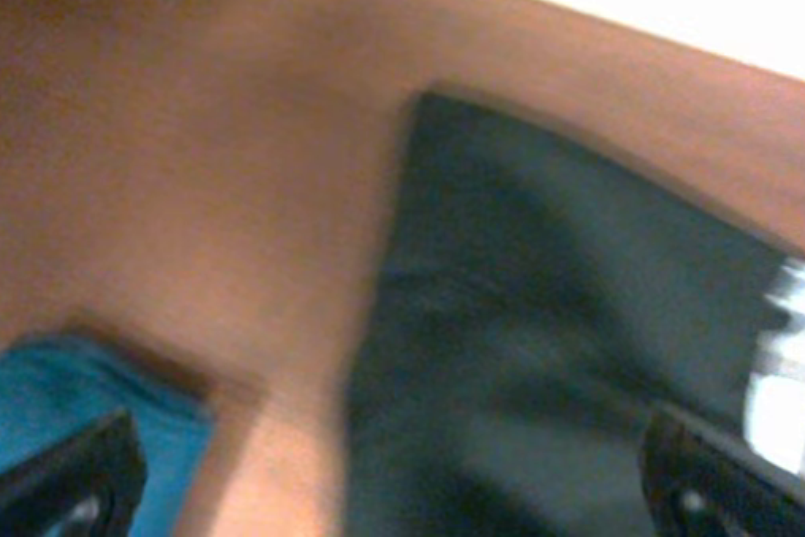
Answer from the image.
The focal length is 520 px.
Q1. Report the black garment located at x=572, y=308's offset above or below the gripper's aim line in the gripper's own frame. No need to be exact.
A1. It's 137mm down in the gripper's frame.

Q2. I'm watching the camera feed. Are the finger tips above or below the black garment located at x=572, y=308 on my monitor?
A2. In the camera image, the finger tips are below the black garment located at x=572, y=308.

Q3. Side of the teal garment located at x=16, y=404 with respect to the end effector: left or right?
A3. Left, I think.

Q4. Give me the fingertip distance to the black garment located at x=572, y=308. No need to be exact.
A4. 324mm from the fingertips.

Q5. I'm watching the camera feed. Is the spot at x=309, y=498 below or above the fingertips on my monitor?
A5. The spot at x=309, y=498 appears below the fingertips in the 2D image.

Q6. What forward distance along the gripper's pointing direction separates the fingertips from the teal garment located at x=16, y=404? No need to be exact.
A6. Looks like 200mm.

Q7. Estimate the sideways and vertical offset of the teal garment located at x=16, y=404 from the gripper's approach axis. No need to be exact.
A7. The gripper should go 264mm left and 179mm down.

